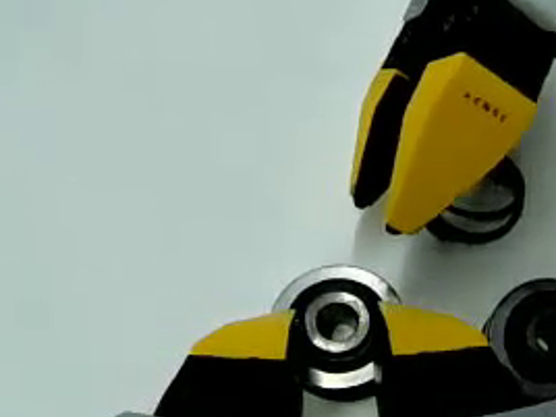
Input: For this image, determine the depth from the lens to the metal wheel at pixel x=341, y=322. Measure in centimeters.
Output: 13.7
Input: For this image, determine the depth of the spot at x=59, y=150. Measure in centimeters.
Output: 22.2
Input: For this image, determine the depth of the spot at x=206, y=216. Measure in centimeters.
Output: 18.5
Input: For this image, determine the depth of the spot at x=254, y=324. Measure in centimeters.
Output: 11.0
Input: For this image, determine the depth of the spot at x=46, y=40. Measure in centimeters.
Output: 29.7
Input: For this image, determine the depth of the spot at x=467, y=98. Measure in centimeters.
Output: 10.1
